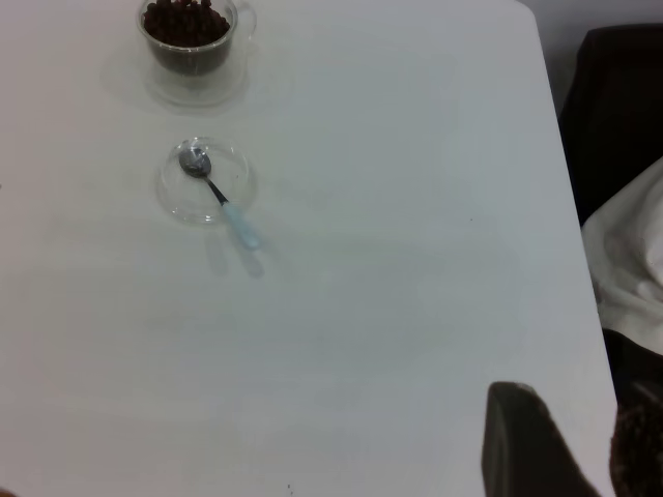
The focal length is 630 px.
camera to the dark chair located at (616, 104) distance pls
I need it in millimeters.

860 millimeters

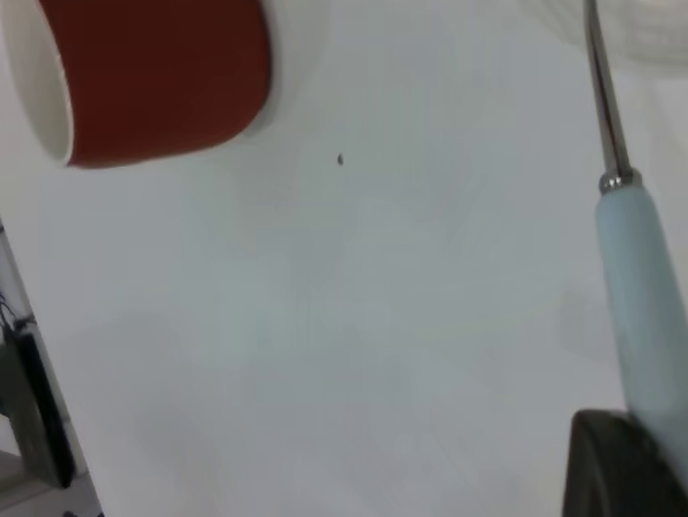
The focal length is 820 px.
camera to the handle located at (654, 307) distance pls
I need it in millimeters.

117 millimeters

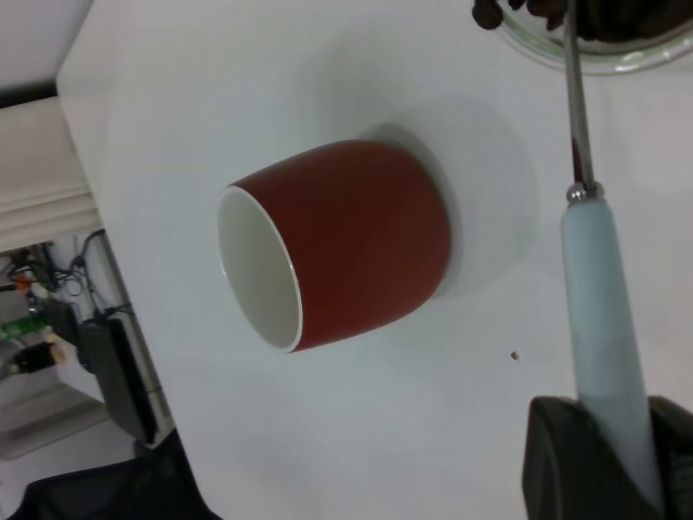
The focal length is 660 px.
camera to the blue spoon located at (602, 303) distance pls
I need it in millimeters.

120 millimeters

